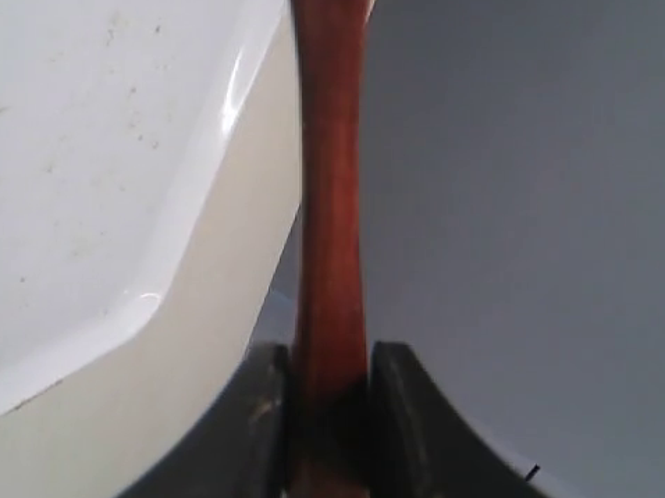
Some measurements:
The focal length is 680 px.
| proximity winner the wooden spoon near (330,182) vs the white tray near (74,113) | wooden spoon |
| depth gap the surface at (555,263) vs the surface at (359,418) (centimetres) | 67.6 |
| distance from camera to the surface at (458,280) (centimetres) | 85.5 |
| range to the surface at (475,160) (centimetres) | 77.0 |
